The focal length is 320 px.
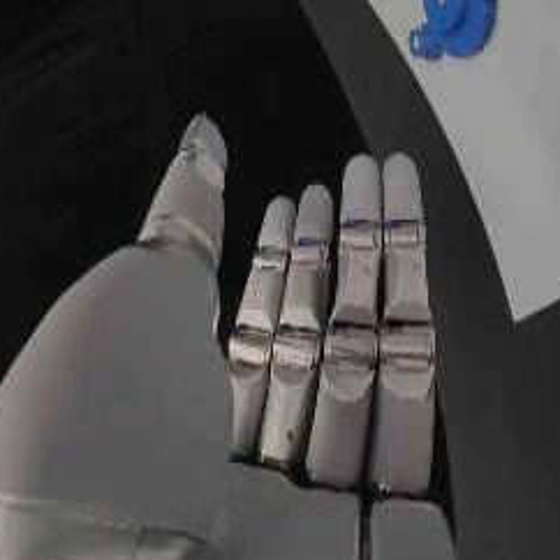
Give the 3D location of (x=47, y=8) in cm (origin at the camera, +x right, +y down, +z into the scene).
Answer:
(-94.6, -98.9, 92.0)

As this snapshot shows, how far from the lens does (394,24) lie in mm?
247

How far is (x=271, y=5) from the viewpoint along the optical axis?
86.6cm

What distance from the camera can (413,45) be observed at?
7.88 inches

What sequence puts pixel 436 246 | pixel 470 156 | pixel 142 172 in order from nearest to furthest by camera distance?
1. pixel 470 156
2. pixel 436 246
3. pixel 142 172

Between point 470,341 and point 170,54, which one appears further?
point 170,54

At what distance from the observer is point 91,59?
34.76 inches

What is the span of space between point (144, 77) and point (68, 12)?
0.664 metres

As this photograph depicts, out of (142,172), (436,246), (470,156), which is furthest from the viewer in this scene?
(142,172)

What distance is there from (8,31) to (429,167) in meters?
1.697

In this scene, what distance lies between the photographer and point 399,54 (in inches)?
10.63

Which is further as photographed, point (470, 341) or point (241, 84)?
point (241, 84)

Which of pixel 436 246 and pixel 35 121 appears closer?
pixel 436 246

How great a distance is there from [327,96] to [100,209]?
649mm

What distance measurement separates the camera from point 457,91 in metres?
0.199

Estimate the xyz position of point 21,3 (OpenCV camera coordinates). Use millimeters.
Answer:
(-1031, -992, 835)

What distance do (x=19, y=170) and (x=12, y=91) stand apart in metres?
0.411

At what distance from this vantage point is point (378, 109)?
13.61 inches

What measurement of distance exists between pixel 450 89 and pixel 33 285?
0.968 meters

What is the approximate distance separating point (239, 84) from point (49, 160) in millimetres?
638

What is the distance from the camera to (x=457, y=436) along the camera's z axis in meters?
0.310

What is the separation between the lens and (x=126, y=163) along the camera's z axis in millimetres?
772

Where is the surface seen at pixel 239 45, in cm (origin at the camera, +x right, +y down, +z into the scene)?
(-9.3, -55.5, 83.5)
